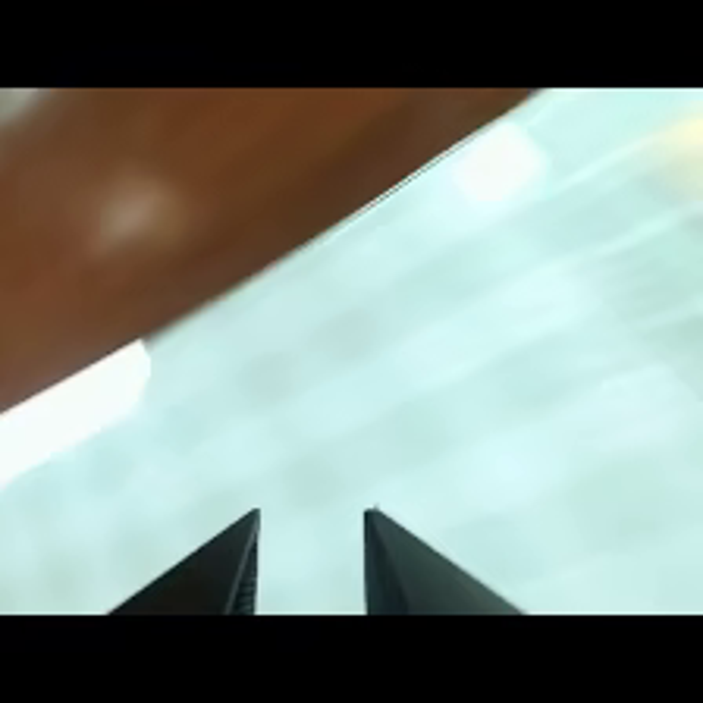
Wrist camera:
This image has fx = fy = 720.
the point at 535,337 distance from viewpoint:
423 mm.
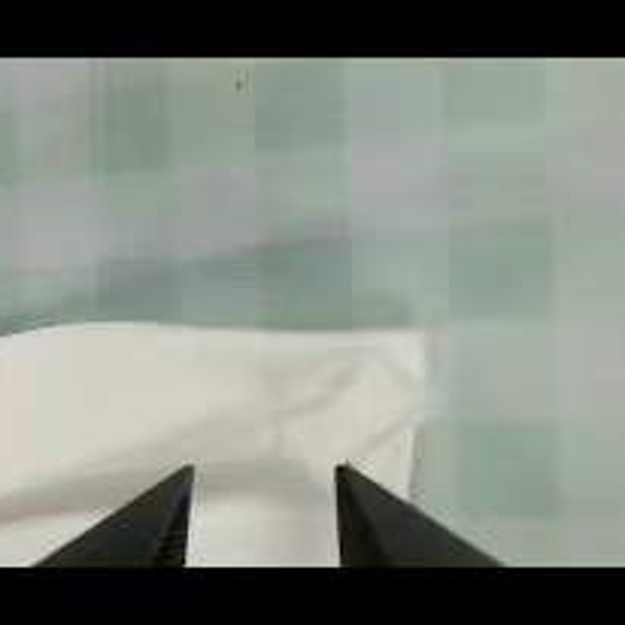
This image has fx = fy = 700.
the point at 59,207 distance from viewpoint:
328 mm.
